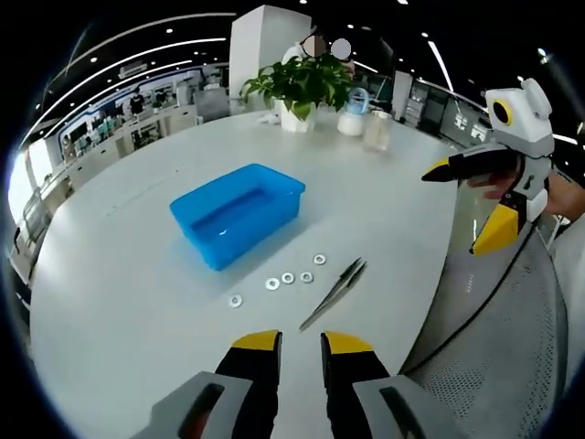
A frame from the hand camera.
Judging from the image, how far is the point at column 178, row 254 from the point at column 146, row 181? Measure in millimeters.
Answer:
334 mm
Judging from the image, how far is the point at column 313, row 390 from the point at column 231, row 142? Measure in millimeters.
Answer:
665 mm
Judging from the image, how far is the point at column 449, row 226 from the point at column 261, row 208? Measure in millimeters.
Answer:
375 mm
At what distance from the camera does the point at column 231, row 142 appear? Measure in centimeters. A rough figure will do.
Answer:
55 cm
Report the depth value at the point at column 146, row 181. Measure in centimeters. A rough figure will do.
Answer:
38 cm
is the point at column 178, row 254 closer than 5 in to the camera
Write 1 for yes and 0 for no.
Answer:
0
